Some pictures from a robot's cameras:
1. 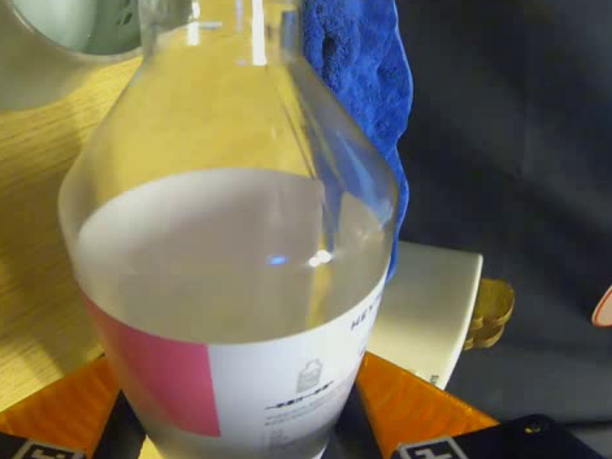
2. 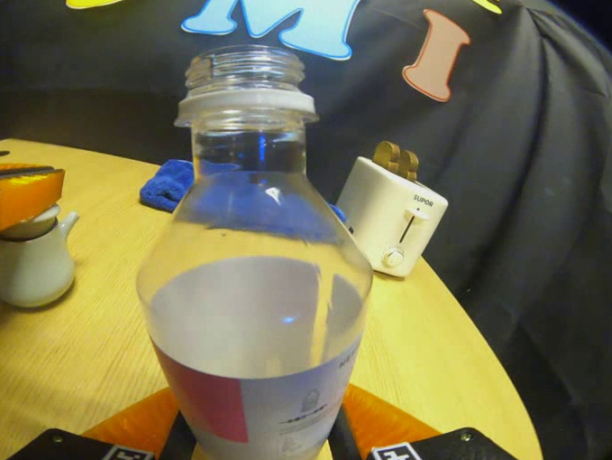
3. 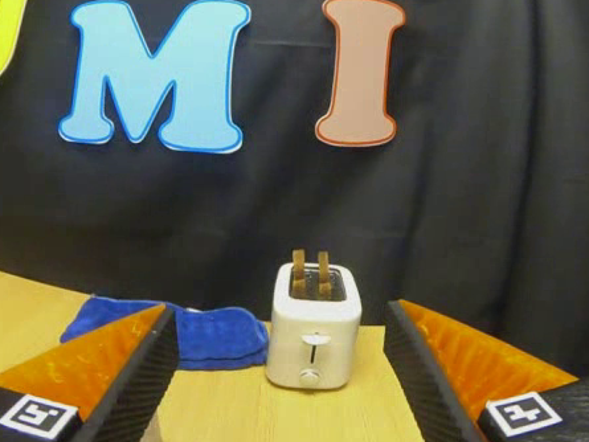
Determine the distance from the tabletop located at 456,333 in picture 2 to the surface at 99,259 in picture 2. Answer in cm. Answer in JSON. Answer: {"value_cm": 44.5}
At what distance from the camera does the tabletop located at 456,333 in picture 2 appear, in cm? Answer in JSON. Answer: {"value_cm": 33.5}
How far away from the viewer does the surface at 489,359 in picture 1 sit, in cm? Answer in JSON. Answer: {"value_cm": 61.0}
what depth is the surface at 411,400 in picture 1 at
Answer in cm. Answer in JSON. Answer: {"value_cm": 10.9}
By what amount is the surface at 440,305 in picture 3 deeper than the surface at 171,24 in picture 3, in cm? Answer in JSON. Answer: {"value_cm": 10.1}
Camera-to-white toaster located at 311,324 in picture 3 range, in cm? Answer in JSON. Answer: {"value_cm": 51.3}
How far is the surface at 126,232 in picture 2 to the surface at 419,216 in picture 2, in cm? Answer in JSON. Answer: {"value_cm": 36.9}
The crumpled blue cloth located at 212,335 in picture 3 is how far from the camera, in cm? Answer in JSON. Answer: {"value_cm": 64.8}
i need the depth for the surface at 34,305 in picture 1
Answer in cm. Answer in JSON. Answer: {"value_cm": 15.1}
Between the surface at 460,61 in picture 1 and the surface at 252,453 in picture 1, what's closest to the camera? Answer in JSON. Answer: {"value": "surface at 252,453 in picture 1"}
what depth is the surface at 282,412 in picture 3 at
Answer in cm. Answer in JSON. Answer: {"value_cm": 51.6}
